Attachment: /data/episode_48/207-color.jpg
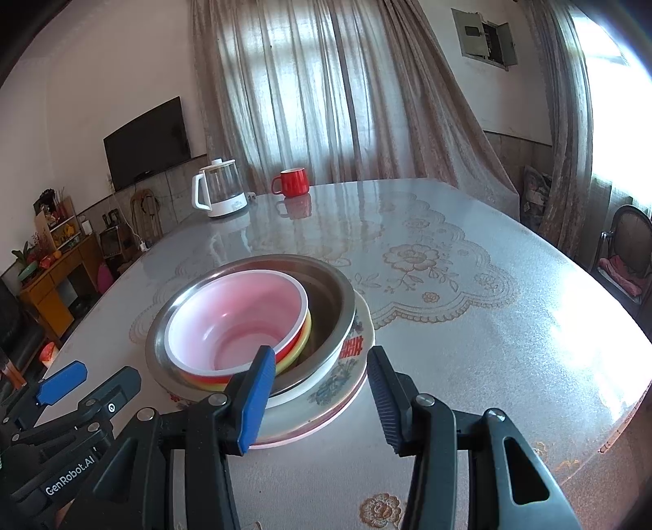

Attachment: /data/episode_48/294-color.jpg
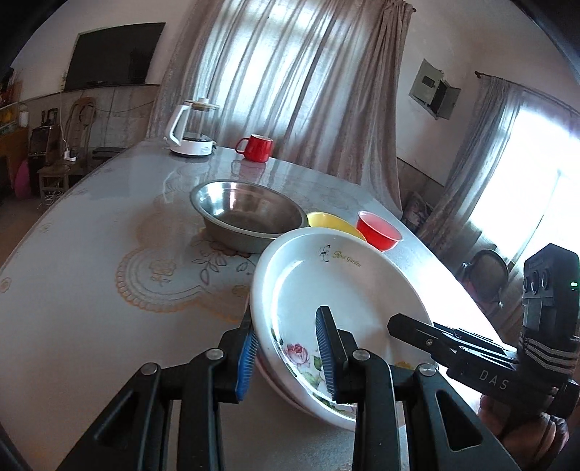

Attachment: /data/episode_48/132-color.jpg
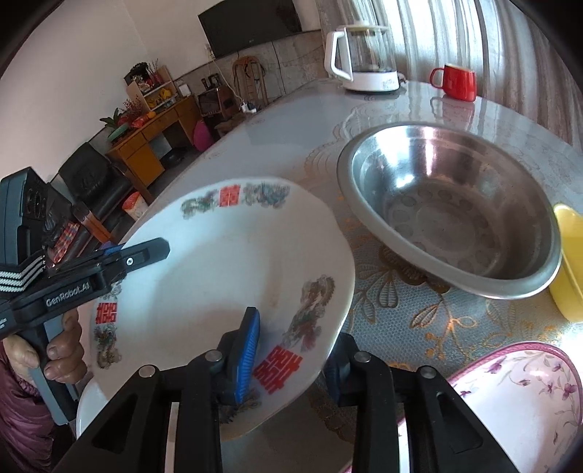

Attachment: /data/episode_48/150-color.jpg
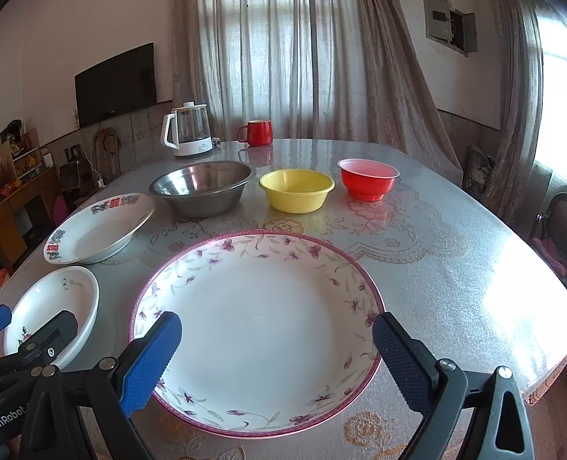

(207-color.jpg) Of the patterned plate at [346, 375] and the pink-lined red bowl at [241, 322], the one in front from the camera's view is the patterned plate.
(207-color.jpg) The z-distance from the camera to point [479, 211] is 49.5 cm.
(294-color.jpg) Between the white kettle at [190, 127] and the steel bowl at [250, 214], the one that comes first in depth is the steel bowl.
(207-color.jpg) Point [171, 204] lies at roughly 192.4 cm from the camera.
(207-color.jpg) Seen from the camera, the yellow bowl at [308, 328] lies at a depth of 16.7 cm.
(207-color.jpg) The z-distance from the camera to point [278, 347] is 14.1 cm.
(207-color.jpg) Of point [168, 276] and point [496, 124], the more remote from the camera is point [496, 124].
